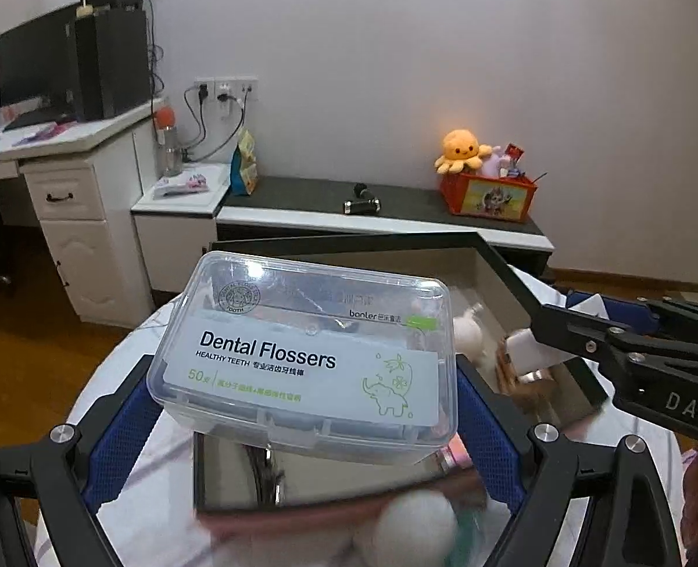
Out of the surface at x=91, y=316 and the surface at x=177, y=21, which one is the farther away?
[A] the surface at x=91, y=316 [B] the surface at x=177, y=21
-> A
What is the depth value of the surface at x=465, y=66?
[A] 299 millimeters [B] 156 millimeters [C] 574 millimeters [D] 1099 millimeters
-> D
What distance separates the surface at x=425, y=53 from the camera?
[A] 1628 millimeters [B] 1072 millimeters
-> B
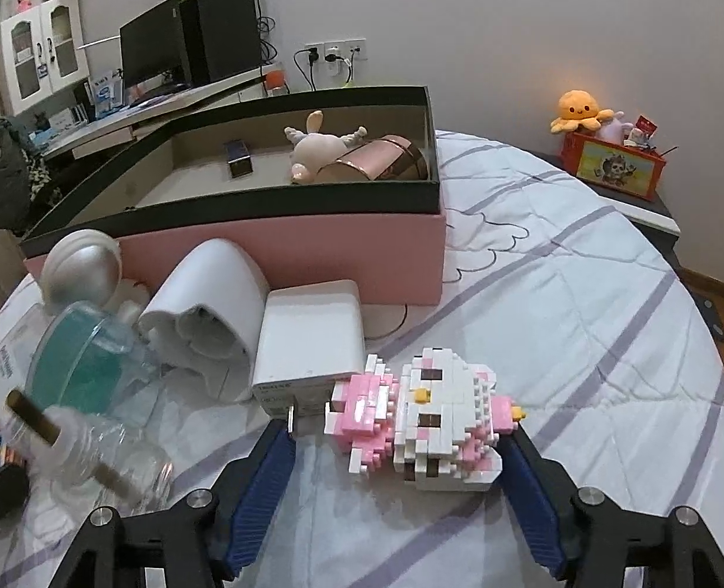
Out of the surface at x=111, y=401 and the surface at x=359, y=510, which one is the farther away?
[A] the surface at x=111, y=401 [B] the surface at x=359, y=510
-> A
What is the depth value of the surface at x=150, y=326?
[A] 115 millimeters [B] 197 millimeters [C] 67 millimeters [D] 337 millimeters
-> A
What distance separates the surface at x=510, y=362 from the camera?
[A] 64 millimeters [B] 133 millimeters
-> B
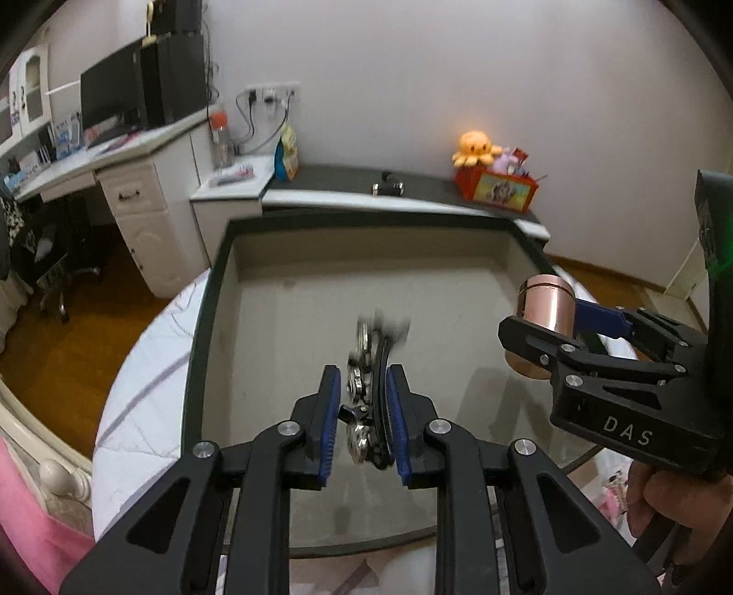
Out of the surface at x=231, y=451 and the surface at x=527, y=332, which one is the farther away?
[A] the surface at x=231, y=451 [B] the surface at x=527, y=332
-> B
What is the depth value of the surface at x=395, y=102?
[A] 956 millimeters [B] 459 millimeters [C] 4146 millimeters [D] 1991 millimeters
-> A
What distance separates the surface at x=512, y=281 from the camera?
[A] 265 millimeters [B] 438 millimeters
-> A
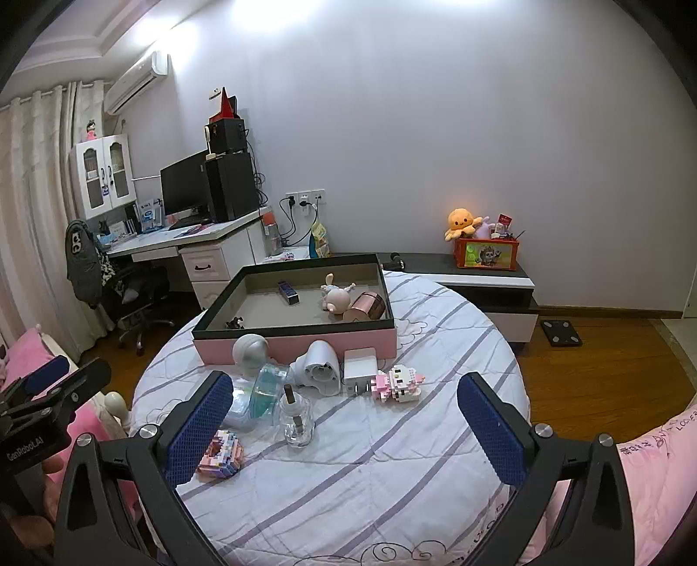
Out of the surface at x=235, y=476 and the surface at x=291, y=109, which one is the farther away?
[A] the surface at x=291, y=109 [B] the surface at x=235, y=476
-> A
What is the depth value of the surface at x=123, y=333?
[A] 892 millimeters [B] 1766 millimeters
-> B
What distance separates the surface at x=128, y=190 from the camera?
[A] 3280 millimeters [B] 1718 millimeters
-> B
